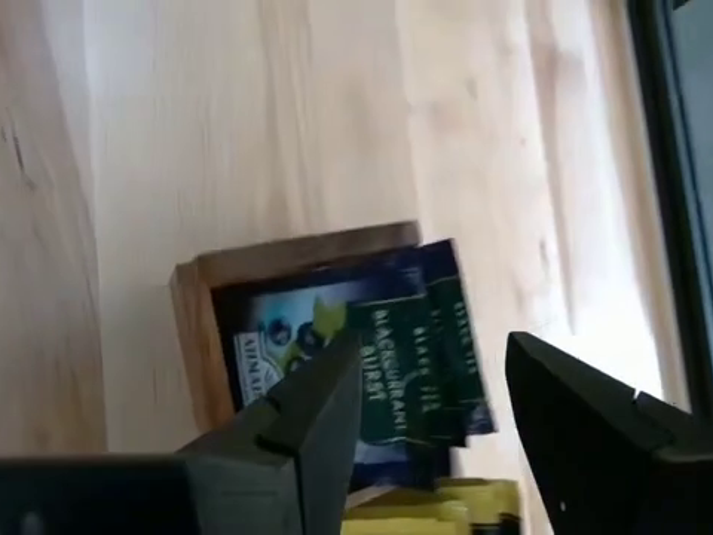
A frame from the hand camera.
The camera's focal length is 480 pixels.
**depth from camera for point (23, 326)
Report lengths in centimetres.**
about 17 cm

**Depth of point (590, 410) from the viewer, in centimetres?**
about 7 cm

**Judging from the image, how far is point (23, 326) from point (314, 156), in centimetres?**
about 12 cm

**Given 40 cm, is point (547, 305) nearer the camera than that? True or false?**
true

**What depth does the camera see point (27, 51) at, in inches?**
about 7 in

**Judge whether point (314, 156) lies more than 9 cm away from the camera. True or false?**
true

